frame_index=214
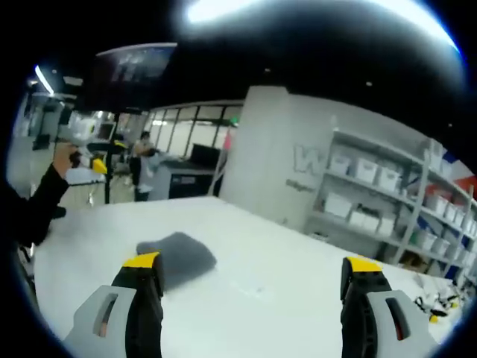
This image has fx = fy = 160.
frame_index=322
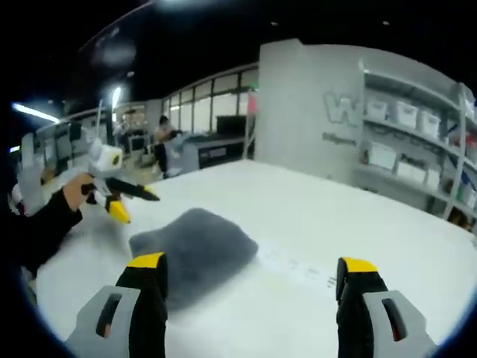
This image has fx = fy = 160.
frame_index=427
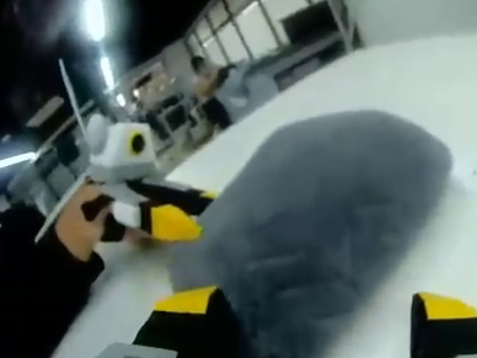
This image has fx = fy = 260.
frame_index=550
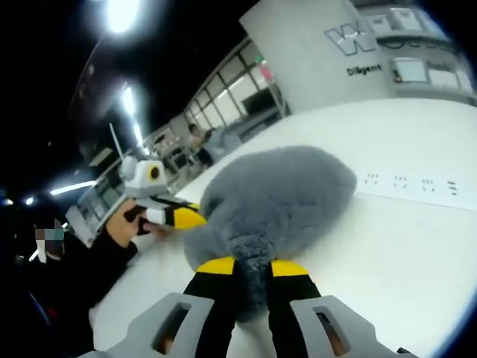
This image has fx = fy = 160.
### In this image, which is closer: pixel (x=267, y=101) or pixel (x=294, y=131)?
Pixel (x=294, y=131).

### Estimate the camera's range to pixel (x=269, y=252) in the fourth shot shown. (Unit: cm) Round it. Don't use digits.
Eleven centimetres.

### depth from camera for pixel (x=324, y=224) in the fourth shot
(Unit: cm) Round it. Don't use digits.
Fourteen centimetres.

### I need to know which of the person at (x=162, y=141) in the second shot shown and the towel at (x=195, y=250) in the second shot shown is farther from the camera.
The person.

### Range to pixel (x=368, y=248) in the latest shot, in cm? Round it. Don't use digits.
Ten centimetres.

